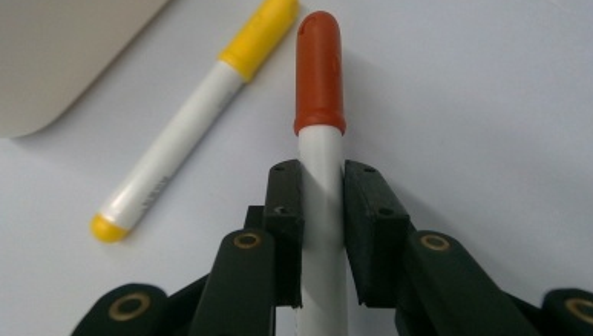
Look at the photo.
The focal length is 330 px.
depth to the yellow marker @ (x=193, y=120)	140 mm
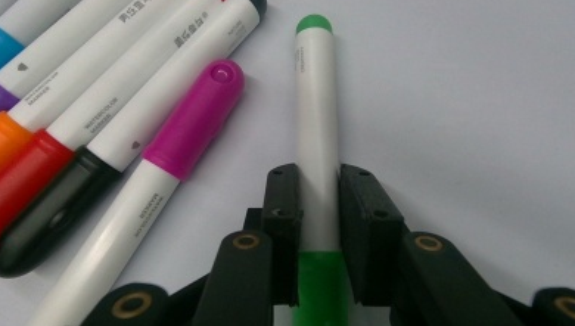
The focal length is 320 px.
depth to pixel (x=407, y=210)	114 mm
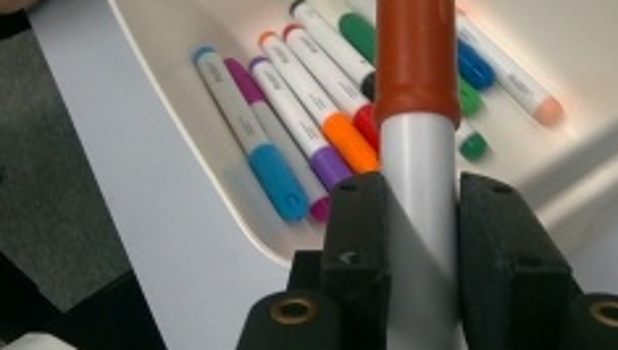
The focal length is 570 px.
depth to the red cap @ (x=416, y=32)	107 mm
